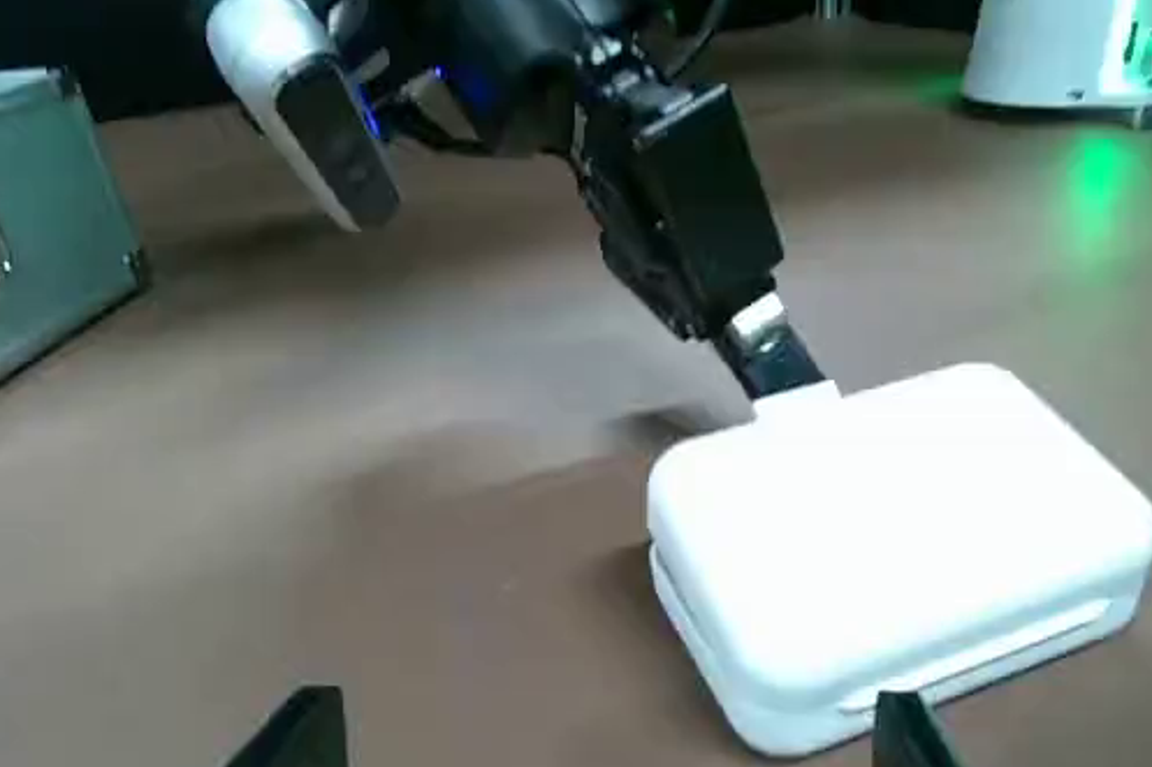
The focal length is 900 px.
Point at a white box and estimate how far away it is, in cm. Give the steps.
Position in the image: (923, 536)
Endpoints: (674, 622), (1099, 456)
Apparent size = √((1099 - 674)² + (622 - 456)²) = 456 px
Actual size ≈ 11.0 cm
Distance from the camera = focal length · actual size / apparent size = 900 · 11.0 / 456 = 21.7 cm
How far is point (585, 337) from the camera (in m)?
0.403
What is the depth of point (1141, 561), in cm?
20.3
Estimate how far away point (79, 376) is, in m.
0.418
